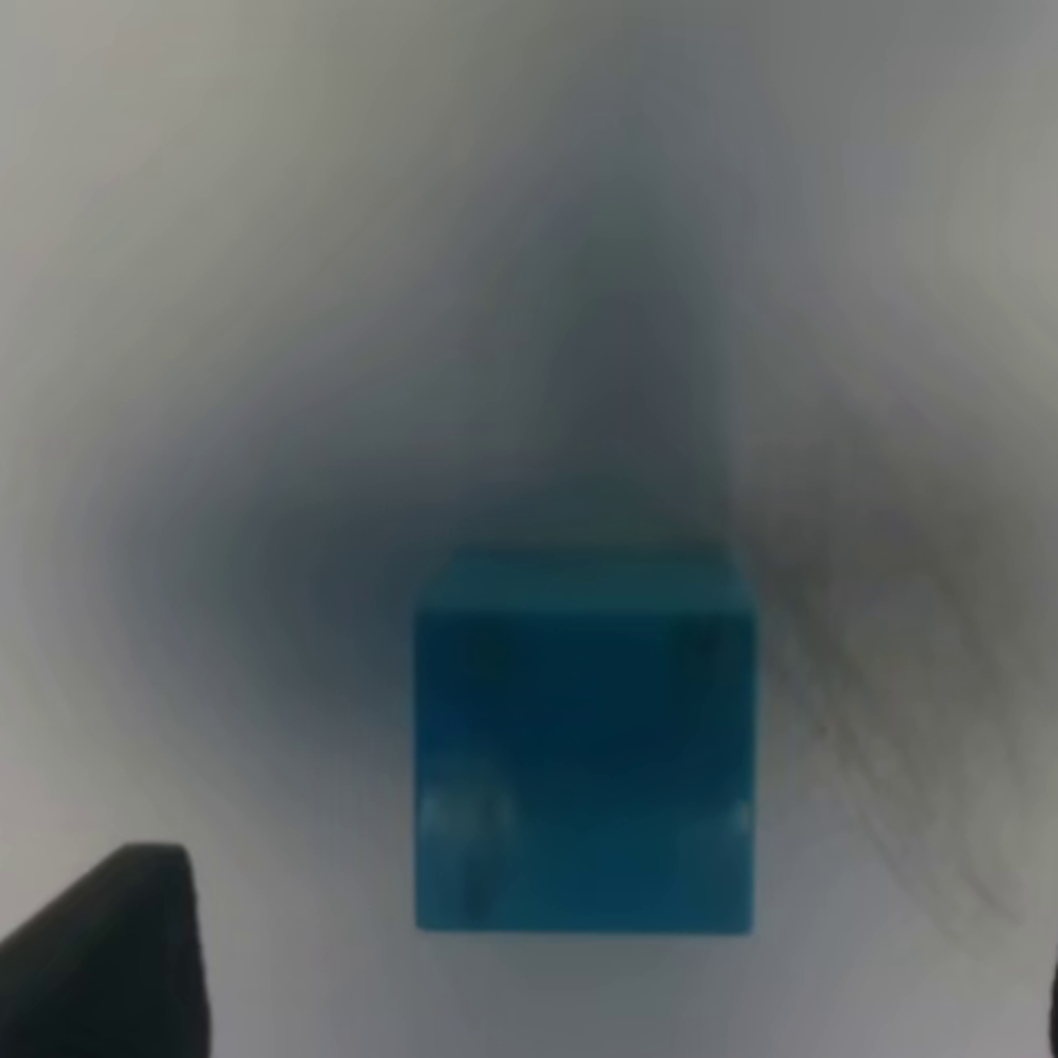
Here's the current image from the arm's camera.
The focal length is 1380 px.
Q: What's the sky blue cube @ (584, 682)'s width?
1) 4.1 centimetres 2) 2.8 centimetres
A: 1) 4.1 centimetres
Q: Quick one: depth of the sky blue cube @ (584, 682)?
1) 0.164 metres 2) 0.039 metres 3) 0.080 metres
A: 1) 0.164 metres
